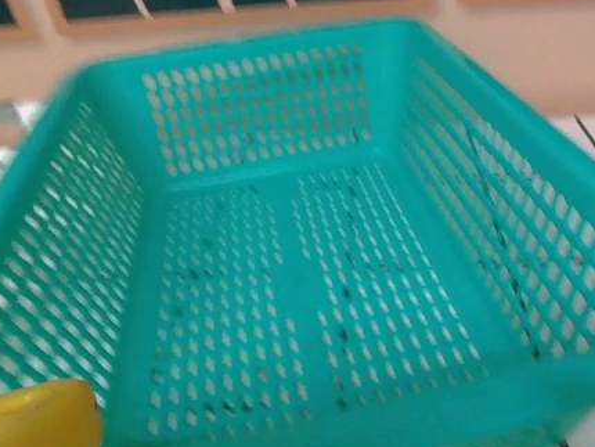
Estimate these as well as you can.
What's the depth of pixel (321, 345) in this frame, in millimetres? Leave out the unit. 296
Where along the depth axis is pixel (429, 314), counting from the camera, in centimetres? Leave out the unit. 30.1
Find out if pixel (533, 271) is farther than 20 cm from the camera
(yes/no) Yes.
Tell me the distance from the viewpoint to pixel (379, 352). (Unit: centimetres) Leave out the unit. 28.5
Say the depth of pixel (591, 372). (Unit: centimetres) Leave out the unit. 14.0
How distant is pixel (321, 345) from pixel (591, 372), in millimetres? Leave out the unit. 170
